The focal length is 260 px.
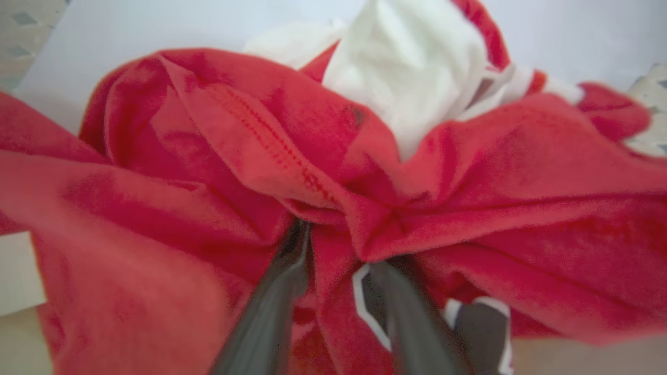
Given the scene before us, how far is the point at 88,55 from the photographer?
0.368ft

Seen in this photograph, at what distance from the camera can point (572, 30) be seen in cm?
10.5

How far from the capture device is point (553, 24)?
105mm

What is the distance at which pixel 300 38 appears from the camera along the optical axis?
11.4 centimetres

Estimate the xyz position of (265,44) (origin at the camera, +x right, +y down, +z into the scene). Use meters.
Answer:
(-0.030, -0.070, 0.115)

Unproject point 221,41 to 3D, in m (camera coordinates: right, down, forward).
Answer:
(-0.051, -0.072, 0.117)

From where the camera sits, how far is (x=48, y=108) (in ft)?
0.37

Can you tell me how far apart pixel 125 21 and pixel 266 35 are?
0.212ft

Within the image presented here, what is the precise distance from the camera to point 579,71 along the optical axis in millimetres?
108

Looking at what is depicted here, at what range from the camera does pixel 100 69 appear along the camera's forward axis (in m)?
0.12

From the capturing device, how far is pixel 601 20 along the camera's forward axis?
102 mm

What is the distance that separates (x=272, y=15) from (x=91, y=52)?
0.279 feet

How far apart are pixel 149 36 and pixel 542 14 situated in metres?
0.17

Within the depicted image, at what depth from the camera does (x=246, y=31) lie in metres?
0.12

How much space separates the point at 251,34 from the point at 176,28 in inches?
1.35

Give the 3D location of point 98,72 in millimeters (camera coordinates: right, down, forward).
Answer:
(-109, -58, 115)
